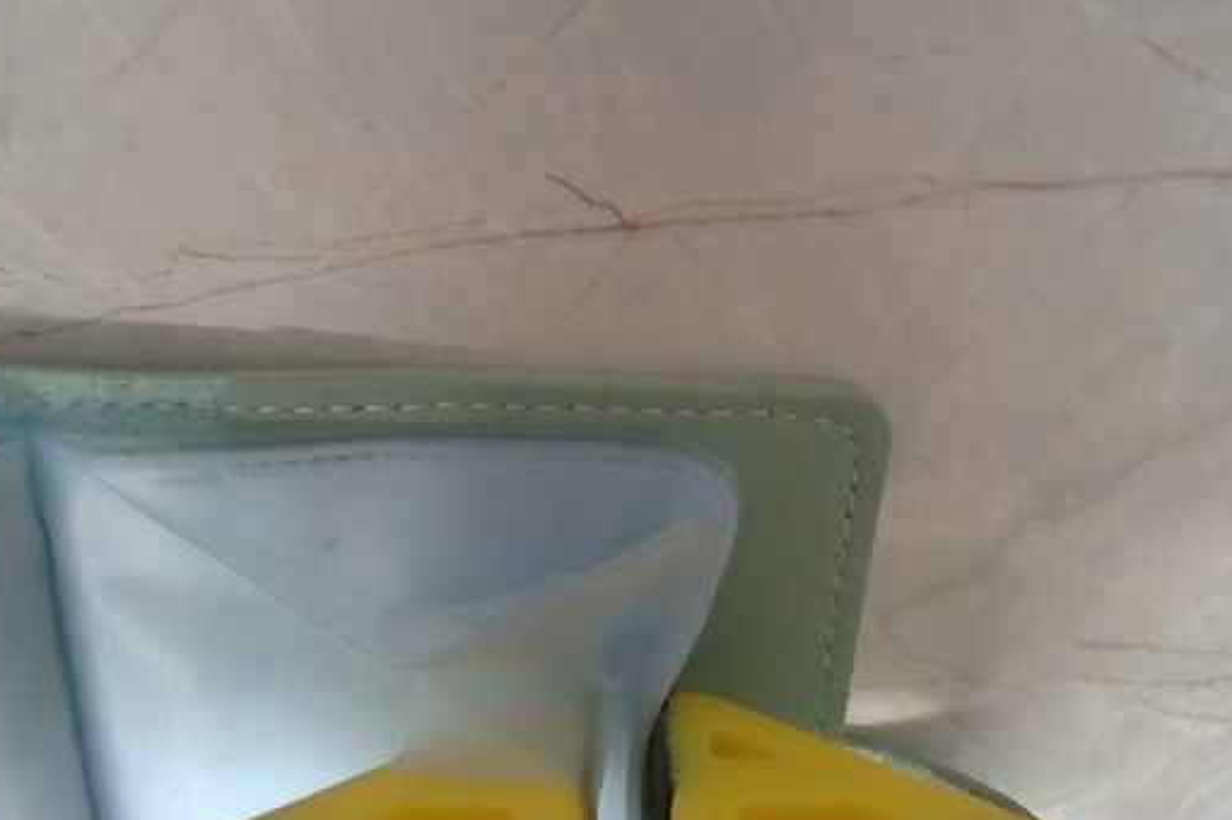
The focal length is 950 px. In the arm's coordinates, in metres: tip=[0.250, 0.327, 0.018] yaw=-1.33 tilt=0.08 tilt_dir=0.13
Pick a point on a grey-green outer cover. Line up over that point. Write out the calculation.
Grey-green outer cover: at (804, 529)
Going straight down, the gripper lands at: (625, 744)
Error right in the picture ≈ 0.017 m
Error up in the picture ≈ 0.020 m
Picture right, in the arm's axes = (cos(yaw), sin(yaw)) = (cos(-1.33), sin(-1.33)) = (0.238, -0.971)
Picture up, in the arm's axes = (-sin(yaw), cos(yaw)) = (0.971, 0.238)
Move = error right * picture right + error up * picture up = 0.017 * (0.238, -0.971) + 0.020 * (0.971, 0.238) = (0.023, -0.012) m
Goal = tip + move = (0.250, 0.327) + (0.023, -0.012) = (0.273, 0.315) m
Length of the move = sqrt(0.023^2 + (-0.012)^2) = 0.026 m
Lined up before moving (within 0.02 m)? 0.026 >= 0.02, so no
